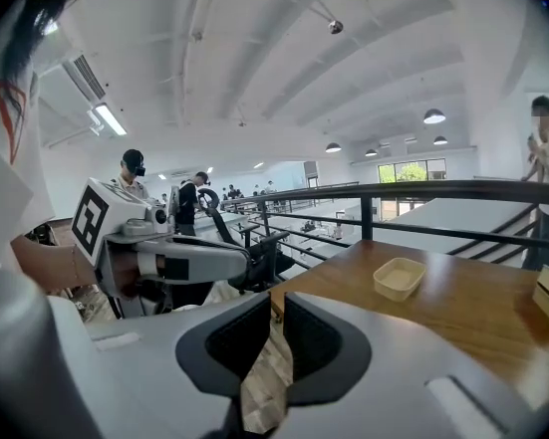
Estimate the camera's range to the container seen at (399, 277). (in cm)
37.3 centimetres

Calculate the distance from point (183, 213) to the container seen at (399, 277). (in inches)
101.5 inches

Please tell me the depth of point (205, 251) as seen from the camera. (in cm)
12.7 centimetres

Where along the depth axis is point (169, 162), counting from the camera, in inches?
141.6 inches

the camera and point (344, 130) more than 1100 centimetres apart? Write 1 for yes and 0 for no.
0

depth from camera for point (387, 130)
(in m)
4.421 metres

